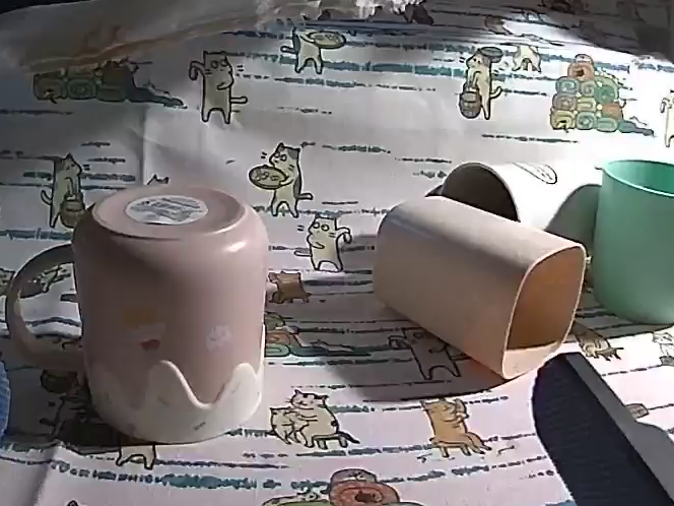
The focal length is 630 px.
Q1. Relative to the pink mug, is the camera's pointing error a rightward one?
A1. yes

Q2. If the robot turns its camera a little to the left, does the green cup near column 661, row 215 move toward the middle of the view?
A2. no

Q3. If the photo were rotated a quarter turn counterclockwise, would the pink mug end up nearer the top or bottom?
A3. bottom

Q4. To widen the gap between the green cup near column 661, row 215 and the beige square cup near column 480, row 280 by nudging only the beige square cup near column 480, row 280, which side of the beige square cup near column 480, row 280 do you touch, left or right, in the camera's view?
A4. right

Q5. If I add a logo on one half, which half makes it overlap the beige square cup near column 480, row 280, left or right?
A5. right

